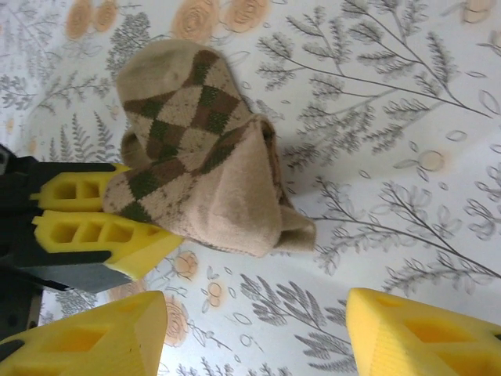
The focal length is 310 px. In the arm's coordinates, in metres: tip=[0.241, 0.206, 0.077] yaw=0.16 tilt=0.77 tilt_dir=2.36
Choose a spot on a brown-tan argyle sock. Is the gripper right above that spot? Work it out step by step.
Brown-tan argyle sock: pixel (202, 180)
Going straight down, the gripper lands at: (321, 278)
Gap right in the picture ≈ -0.030 m
Gap up in the picture ≈ 0.042 m
Picture right, in the arm's axes = (cos(yaw), sin(yaw)) = (cos(0.16), sin(0.16)) = (0.987, 0.159)
Picture up, in the arm's axes = (-sin(yaw), cos(yaw)) = (-0.159, 0.987)
Move = gap right × picture right + gap up × picture up = -0.030 × (0.987, 0.159) + 0.042 × (-0.159, 0.987) = (-0.036, 0.037) m
New position = tip + move = (0.241, 0.206) + (-0.036, 0.037) = (0.205, 0.243) m
Distance to move = √((-0.036)² + 0.037²) = 0.052 m
Lined up (within 0.02 m)? 0.052 ≥ 0.02, so no
